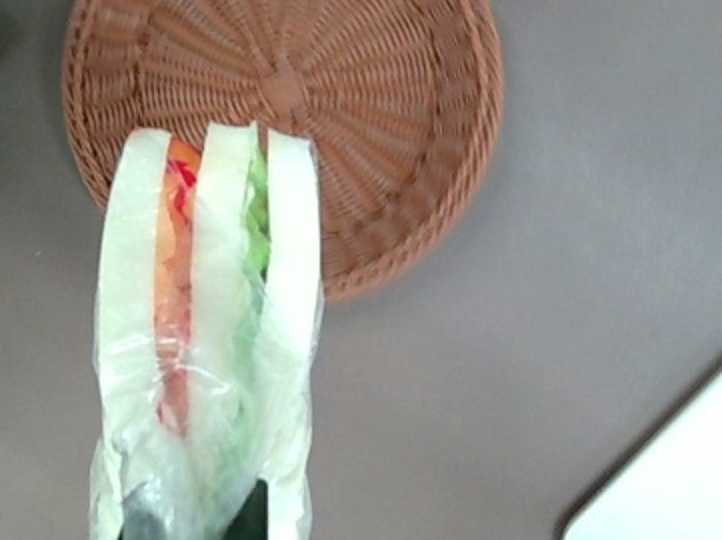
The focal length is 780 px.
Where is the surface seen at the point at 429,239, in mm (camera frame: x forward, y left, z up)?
(533, -46, 21)

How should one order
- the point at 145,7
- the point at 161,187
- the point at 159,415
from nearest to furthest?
1. the point at 159,415
2. the point at 161,187
3. the point at 145,7

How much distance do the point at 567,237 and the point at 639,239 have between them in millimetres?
53

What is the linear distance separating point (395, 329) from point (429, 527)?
174 millimetres

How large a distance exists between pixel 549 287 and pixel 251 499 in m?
0.489

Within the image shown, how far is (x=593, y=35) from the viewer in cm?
55.6

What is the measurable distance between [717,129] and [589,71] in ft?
0.337

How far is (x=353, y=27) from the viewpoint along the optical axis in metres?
0.540

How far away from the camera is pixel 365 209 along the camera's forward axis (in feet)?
1.869

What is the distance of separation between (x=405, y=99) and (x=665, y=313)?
258mm

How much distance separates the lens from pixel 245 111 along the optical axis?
55.5 centimetres

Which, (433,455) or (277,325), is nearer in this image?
(277,325)

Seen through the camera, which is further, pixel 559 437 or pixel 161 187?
pixel 559 437

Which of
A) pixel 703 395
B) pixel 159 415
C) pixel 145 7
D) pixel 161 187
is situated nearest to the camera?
pixel 159 415

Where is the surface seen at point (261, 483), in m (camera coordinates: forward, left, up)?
(0.142, 0.018, -0.039)

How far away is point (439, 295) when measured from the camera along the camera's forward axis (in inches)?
23.72

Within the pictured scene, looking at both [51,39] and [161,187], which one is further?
[51,39]

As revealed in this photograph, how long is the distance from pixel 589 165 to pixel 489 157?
10.0 cm

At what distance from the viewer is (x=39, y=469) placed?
638 mm

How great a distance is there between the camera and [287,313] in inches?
5.91

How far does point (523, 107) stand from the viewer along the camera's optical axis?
0.568 metres

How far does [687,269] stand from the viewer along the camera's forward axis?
1.962ft

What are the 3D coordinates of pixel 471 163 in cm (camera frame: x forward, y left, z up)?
(52.0, -7.2, 7.1)
